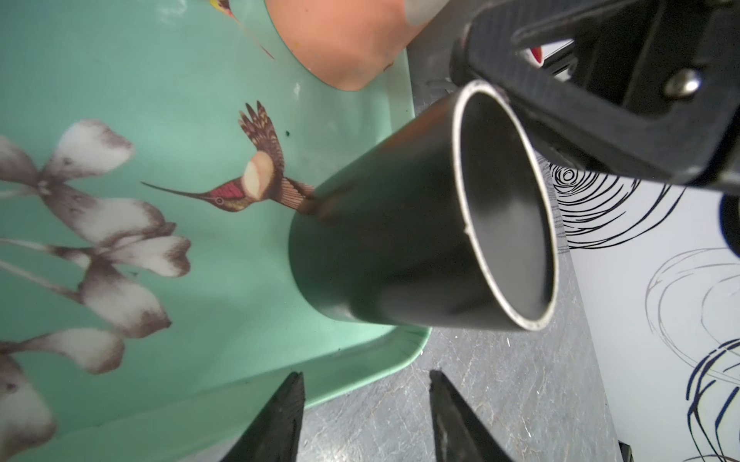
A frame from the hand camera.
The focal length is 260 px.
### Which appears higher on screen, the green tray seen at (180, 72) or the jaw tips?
the green tray seen at (180, 72)

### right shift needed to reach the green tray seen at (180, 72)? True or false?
false

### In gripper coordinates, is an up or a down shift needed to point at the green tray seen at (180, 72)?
up

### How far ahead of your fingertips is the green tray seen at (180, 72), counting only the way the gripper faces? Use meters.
approximately 0.073 meters

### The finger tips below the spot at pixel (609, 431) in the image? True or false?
false

